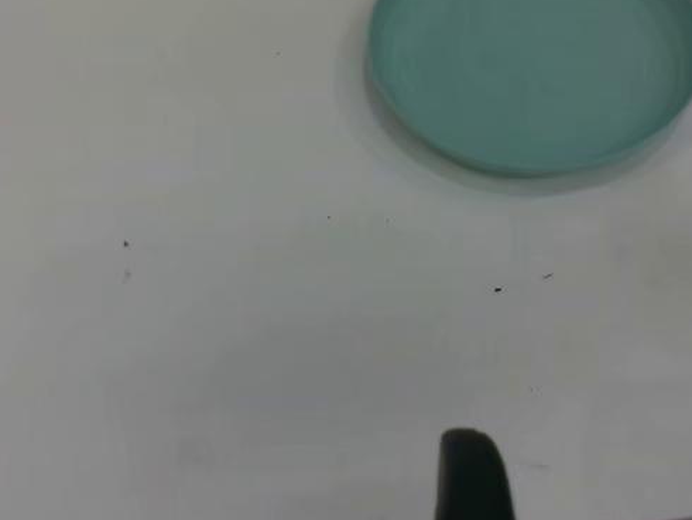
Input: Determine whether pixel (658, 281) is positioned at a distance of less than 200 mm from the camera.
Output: No.
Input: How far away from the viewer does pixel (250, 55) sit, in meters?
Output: 0.551 m or so.
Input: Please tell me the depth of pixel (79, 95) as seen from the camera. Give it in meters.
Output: 0.544 m, roughly.
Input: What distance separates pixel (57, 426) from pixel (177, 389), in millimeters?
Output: Roughly 63 mm in a straight line.
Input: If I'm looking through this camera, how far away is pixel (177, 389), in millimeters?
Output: Around 448 mm.
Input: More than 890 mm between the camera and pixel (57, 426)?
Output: No.
